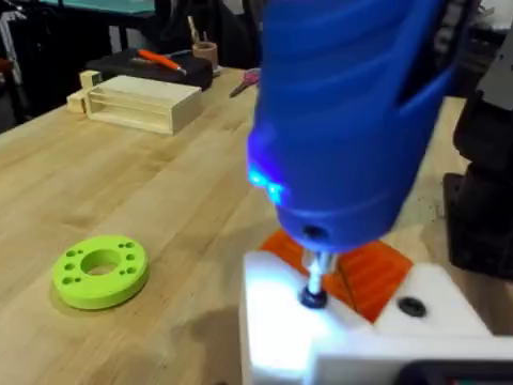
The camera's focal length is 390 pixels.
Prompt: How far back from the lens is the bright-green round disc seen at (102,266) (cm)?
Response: 39.6cm

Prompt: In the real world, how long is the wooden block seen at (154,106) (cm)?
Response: 21.0cm

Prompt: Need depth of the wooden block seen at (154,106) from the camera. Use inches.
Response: 26.3in

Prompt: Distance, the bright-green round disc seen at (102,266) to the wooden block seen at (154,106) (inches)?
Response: 14.0in

